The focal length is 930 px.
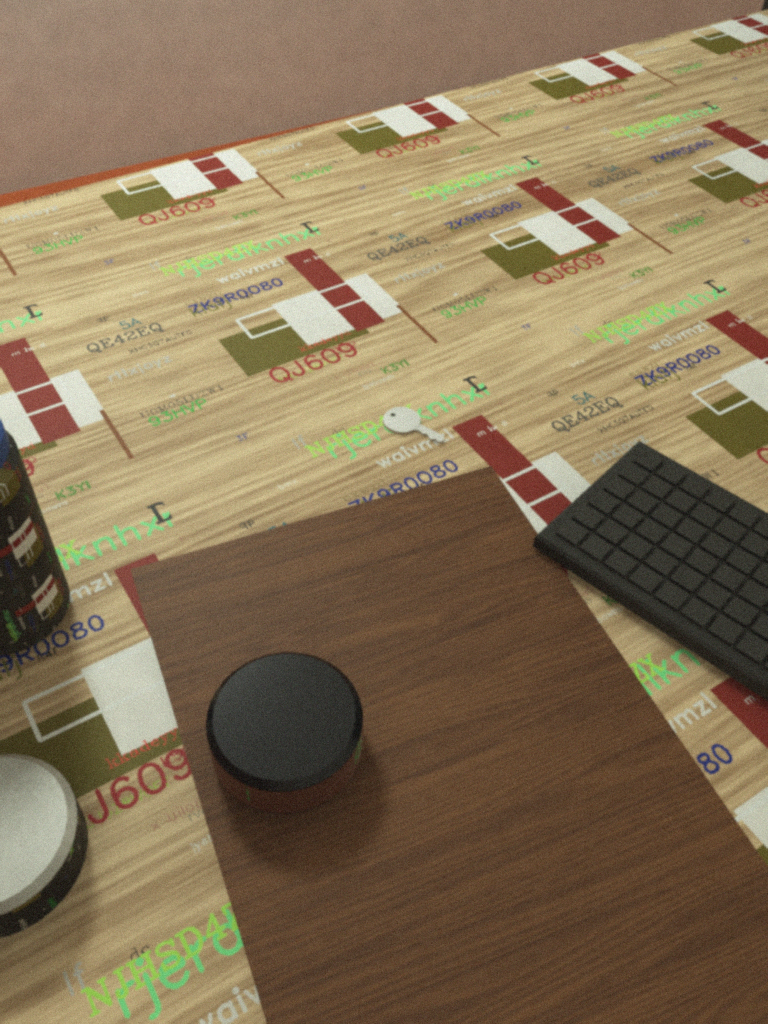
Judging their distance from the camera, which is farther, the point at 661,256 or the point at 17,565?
the point at 661,256

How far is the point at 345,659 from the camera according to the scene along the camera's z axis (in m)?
0.568

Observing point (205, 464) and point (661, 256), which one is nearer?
point (205, 464)

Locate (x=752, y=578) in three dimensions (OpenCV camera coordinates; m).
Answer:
(0.237, 0.043, 0.600)

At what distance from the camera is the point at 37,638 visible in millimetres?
562

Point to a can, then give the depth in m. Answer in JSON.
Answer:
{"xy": [285, 732], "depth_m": 0.495}

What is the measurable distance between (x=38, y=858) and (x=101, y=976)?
0.064 m

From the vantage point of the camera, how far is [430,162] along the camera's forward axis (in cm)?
99.3

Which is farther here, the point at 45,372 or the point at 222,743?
the point at 45,372

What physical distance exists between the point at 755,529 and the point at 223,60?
8.046ft

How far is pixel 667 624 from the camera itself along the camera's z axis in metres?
0.579

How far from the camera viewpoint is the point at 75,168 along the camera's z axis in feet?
8.519

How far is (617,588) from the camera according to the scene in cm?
59.5

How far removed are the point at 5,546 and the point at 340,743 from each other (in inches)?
8.24

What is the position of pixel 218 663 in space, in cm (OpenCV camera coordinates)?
(-10.0, 9.2, 56.4)

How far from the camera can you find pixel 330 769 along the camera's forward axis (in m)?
0.484

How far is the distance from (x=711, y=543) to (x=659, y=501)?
0.157 ft

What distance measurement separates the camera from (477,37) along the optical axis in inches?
116.47
